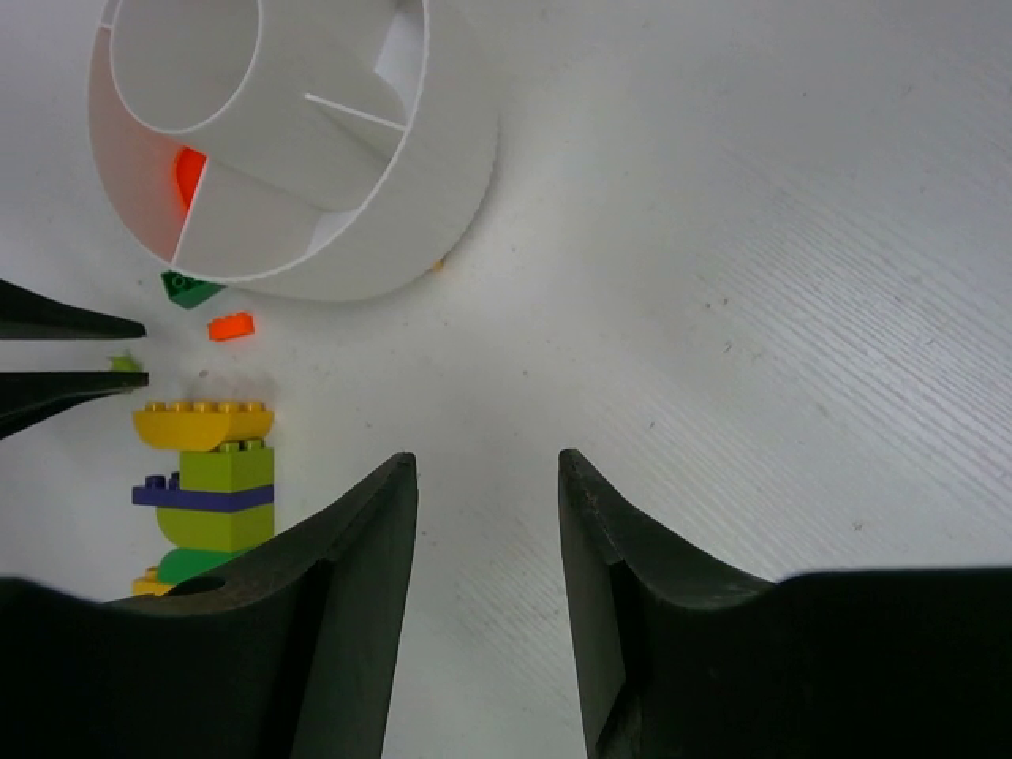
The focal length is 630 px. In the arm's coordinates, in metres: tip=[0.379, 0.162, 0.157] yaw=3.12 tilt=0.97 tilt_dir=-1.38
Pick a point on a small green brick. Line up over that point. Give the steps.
Small green brick: at (237, 467)
Going straight down, the gripper lands at: (587, 445)
Gap right in the picture ≈ -0.167 m
Gap up in the picture ≈ -0.009 m
Picture right, in the arm's axes = (cos(yaw), sin(yaw)) = (cos(3.12), sin(3.12)) = (-1.000, 0.022)
Picture up, in the arm's axes = (-sin(yaw), cos(yaw)) = (-0.022, -1.000)
Move = gap right × picture right + gap up × picture up = -0.167 × (-1.000, 0.022) + (-0.009) × (-0.022, -1.000) = (0.167, 0.005) m
Target = tip + move = (0.379, 0.162) + (0.167, 0.005) = (0.546, 0.167) m
Length of the move = √(0.167² + 0.005²) = 0.167 m
Lined up before moving (within 0.02 m)? 0.167 ≥ 0.02, so no
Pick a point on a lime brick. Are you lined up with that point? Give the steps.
Lime brick: at (206, 530)
Going straight down, the gripper lands at: (587, 445)
Gap right in the picture ≈ -0.183 m
Gap up in the picture ≈ -0.040 m
Picture right, in the arm's axes = (cos(yaw), sin(yaw)) = (cos(3.12), sin(3.12)) = (-1.000, 0.022)
Picture up, in the arm's axes = (-sin(yaw), cos(yaw)) = (-0.022, -1.000)
Move = gap right × picture right + gap up × picture up = -0.183 × (-1.000, 0.022) + (-0.040) × (-0.022, -1.000) = (0.184, 0.036) m
Target = tip + move = (0.379, 0.162) + (0.184, 0.036) = (0.563, 0.198) m
Length of the move = √(0.184² + 0.036²) = 0.187 m
Lined up (within 0.02 m)? 0.187 ≥ 0.02, so no
